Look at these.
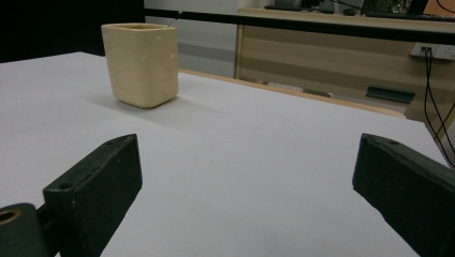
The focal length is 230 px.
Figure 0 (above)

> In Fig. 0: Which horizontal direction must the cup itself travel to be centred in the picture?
Right
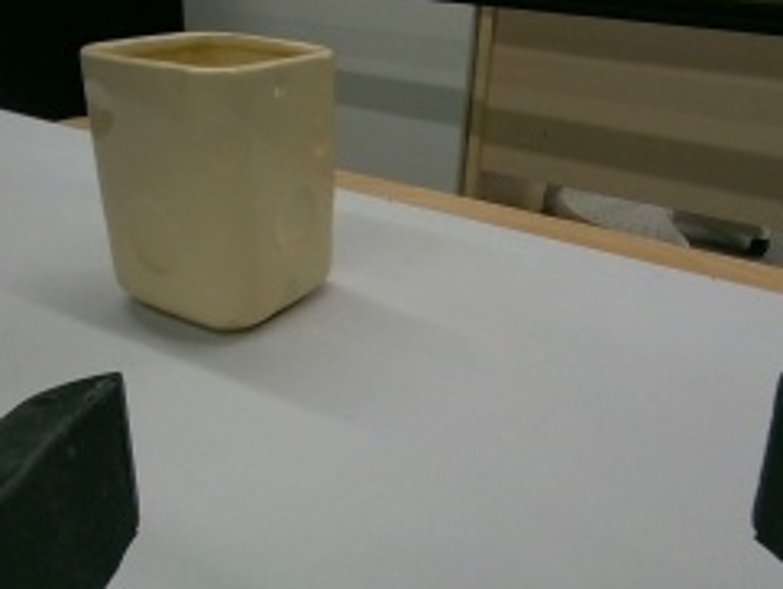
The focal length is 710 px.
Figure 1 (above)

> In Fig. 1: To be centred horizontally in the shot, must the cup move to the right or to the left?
Right
